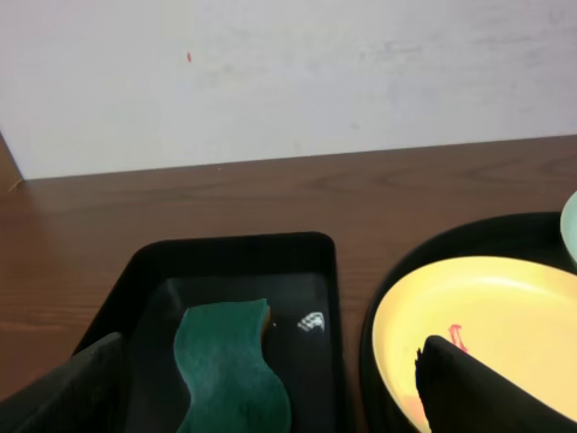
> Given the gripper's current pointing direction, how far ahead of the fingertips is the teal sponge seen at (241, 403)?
8.8 cm
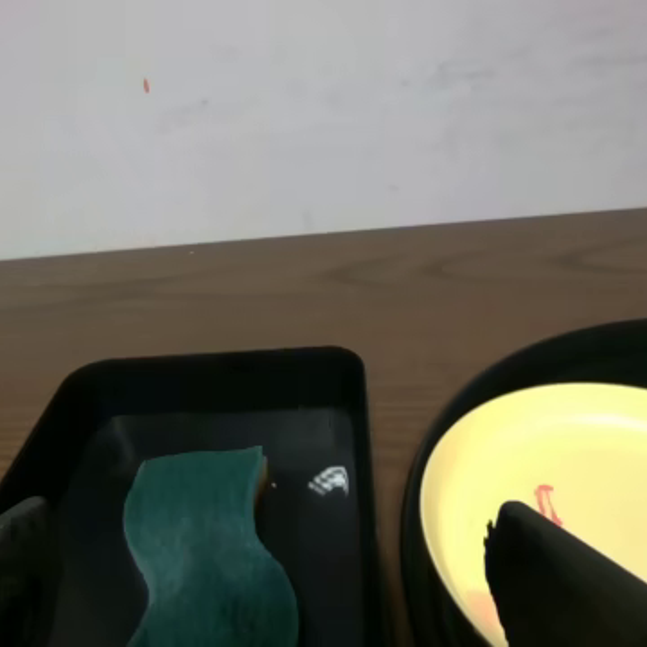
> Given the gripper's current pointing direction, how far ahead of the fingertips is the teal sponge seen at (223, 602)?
8.8 cm
